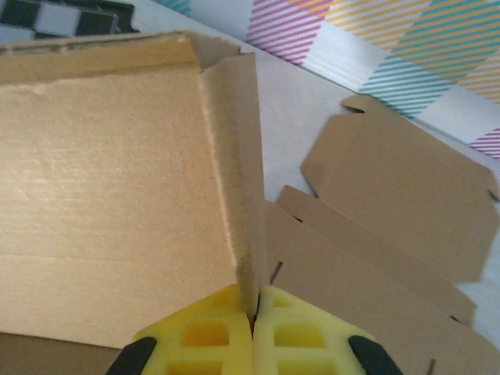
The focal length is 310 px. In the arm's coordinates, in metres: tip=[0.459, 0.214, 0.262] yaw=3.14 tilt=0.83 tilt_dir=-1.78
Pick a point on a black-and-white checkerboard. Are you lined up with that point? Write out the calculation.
Black-and-white checkerboard: pixel (26, 19)
Where the gripper would land if lowered straight down: (201, 301)
Offset right in the image ≈ -0.206 m
Offset up in the image ≈ 0.295 m
Image right, in the arm's axes = (cos(yaw), sin(yaw)) = (cos(3.14), sin(3.14)) = (-1.000, 0.002)
Image up, in the arm's axes = (-sin(yaw), cos(yaw)) = (-0.002, -1.000)
Move = offset right · image right + offset up · image up = -0.206 · (-1.000, 0.002) + 0.295 · (-0.002, -1.000) = (0.205, -0.295) m
Goal = tip + move = (0.459, 0.214) + (0.205, -0.295) = (0.664, -0.081) m
Length of the move = √(0.205² + (-0.295)²) = 0.359 m
Lined up (within 0.02 m)? 0.359 ≥ 0.02, so no
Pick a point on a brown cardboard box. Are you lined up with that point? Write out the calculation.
Brown cardboard box: pixel (346, 234)
Where the gripper would land if lowered straight down: (201, 301)
Offset right in the image ≈ 0.163 m
Offset up in the image ≈ 0.070 m
Image right, in the arm's axes = (cos(yaw), sin(yaw)) = (cos(3.14), sin(3.14)) = (-1.000, 0.002)
Image up, in the arm's axes = (-sin(yaw), cos(yaw)) = (-0.002, -1.000)
Move = offset right · image right + offset up · image up = 0.163 · (-1.000, 0.002) + 0.070 · (-0.002, -1.000) = (-0.163, -0.070) m
Goal = tip + move = (0.459, 0.214) + (-0.163, -0.070) = (0.296, 0.144) m
Length of the move = √((-0.163)² + (-0.070)²) = 0.177 m
Lined up (within 0.02 m)? 0.177 ≥ 0.02, so no
